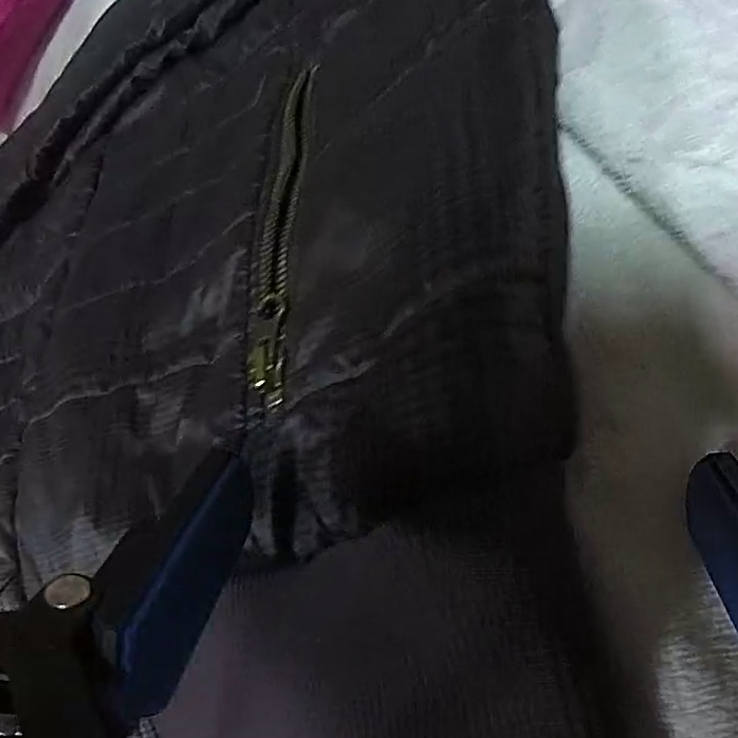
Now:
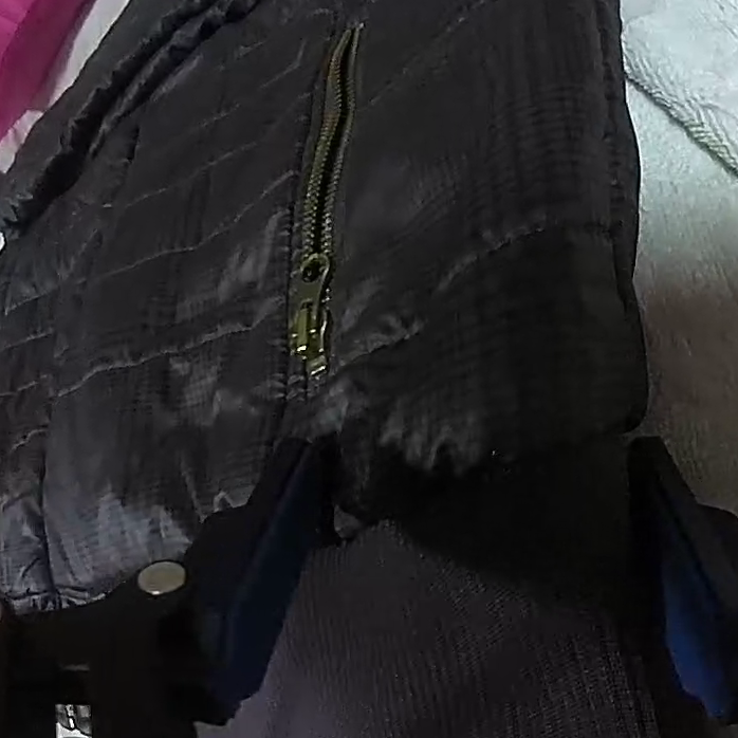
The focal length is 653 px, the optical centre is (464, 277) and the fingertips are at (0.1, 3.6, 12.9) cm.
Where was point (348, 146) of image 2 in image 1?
[302, 189]
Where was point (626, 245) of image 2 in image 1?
[554, 292]
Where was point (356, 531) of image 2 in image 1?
[313, 552]
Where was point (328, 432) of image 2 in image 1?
[284, 462]
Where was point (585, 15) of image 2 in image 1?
[521, 72]
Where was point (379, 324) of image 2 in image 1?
[330, 362]
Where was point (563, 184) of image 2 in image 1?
[494, 238]
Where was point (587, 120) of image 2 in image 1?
[519, 175]
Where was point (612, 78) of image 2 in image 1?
[545, 134]
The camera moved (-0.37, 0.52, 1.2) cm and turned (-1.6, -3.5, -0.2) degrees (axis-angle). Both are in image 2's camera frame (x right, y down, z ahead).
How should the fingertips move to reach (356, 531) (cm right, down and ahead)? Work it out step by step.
Match in image 1: (313, 552)
Lens distortion: too large to triangulate
Depth by eye ≈ 12.0 cm
Right of the camera ≈ -2.1 cm
Down from the camera ≈ 5.0 cm
From the fingertips = (right, down, depth) − fingertips = (-2.1, 5.0, 12.0) − (0.1, 3.6, 12.9) = (-2.2, 1.4, -0.9) cm
If I closed now, would that point be between the fingertips? maybe
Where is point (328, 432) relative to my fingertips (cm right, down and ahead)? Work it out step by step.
Match in image 1: (284, 462)
Lens distortion: small
Without the rotation = (284, 462) rotated by (1.6, 3.5, 0.2) degrees = (327, 439)
Parallax in y = 439 − 432 = 7 px, too small to triangulate
Depth by eye ≈ 12.3 cm
Right of the camera ≈ -2.7 cm
Down from the camera ≈ 3.0 cm
From the fingertips = (right, down, depth) − fingertips = (-2.7, 3.0, 12.3) − (0.1, 3.6, 12.9) = (-2.8, -0.6, -0.6) cm
If I closed now, would that point be between the fingertips? maybe
